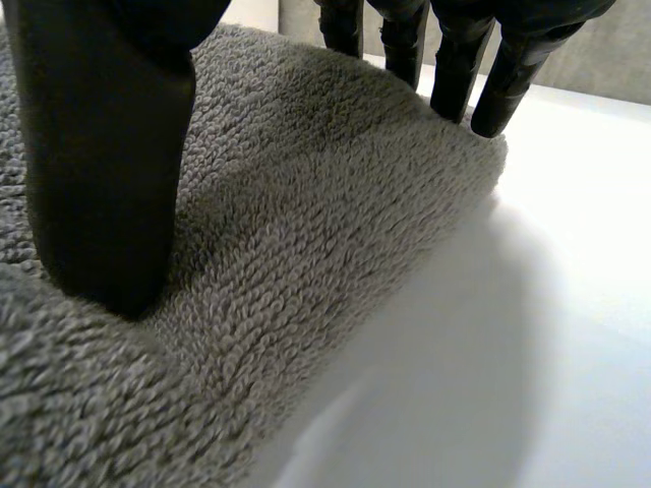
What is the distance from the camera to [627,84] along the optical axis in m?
0.520

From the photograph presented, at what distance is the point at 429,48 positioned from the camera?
0.674 m

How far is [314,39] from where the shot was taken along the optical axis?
0.837m

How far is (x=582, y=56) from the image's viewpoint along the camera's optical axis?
54.1 cm

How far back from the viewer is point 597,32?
522mm

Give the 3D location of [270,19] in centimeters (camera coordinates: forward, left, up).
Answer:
(83.9, 10.9, 46.6)

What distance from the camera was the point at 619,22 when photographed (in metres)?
0.504

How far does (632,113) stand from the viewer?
0.468 metres

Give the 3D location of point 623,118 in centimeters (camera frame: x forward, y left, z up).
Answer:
(45.1, -34.2, 13.9)

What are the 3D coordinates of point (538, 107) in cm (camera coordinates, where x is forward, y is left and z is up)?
(47.6, -25.9, 16.0)

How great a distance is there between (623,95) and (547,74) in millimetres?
99

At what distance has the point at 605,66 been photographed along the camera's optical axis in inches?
20.80

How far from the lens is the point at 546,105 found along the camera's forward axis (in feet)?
1.595
